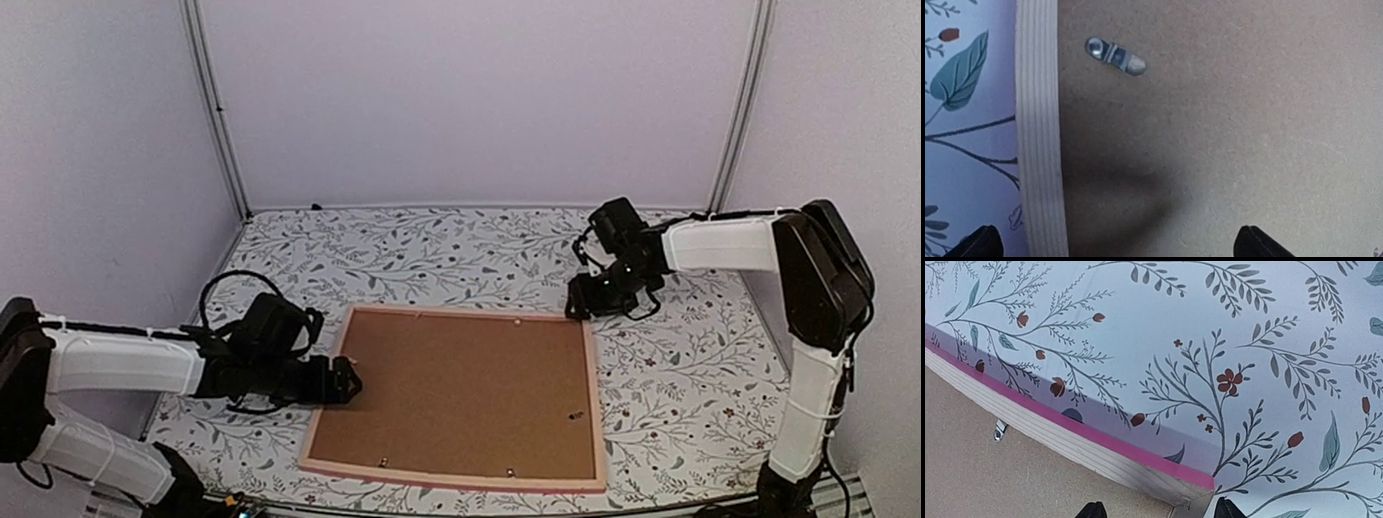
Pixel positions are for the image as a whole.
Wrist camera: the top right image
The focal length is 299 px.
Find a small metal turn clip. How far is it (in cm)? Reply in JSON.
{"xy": [1115, 56], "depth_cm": 12.1}
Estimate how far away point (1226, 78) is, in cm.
14.1
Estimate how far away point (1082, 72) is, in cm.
11.8
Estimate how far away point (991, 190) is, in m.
0.103
